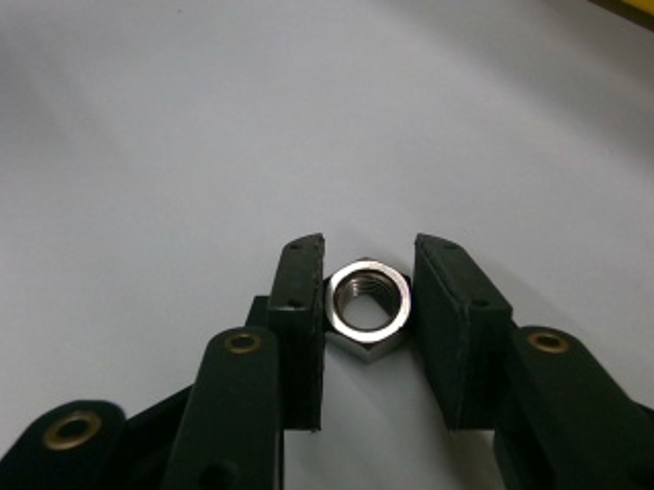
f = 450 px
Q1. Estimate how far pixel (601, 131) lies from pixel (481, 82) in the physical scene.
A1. They're about 1.6 inches apart.

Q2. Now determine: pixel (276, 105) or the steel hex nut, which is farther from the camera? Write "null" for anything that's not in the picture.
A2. Pixel (276, 105) is the more distant one.

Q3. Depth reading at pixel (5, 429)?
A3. Depth: 4.2 inches.

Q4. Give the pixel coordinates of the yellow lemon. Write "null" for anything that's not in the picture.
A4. null

